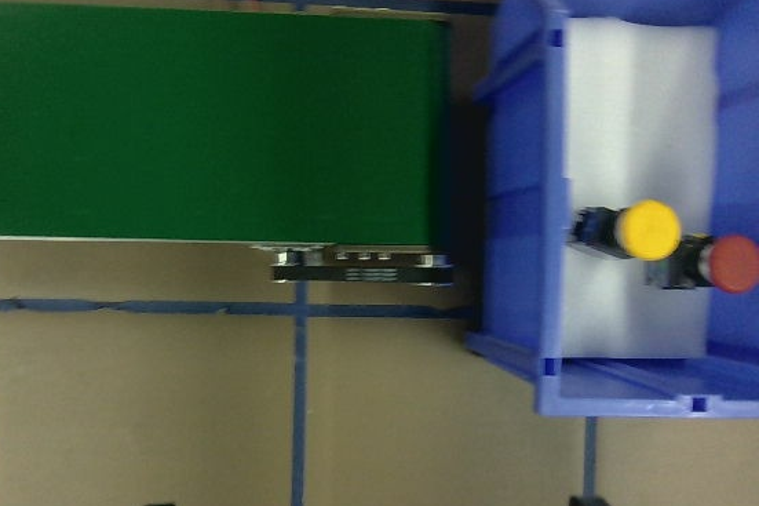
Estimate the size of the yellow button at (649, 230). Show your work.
Physical size ≈ 3.9 cm
Opposite edges: (617, 230), (679, 230)
Apparent size = 679 - 617 = 62 px
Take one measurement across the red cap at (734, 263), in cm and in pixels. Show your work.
Physical size ≈ 3.8 cm
Opposite edges: (734, 235), (734, 292)
Apparent size = 292 - 235 = 57 px
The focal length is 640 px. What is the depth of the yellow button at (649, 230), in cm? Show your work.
Depth = focal length * physical size / apparent size = 640 * 3.9 / 62 = 40.3 cm
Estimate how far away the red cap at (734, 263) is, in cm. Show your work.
Depth = focal length * physical size / apparent size = 640 * 3.8 / 57 = 42.7 cm
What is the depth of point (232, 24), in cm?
40.2
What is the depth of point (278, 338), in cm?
48.2
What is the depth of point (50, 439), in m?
0.470
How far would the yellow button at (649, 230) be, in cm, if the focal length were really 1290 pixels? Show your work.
Depth = focal length * physical size / apparent size = 1290 * 3.9 / 62 = 81.1 cm
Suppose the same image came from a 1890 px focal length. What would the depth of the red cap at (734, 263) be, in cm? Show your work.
Depth = focal length * physical size / apparent size = 1890 * 3.8 / 57 = 126.0 cm
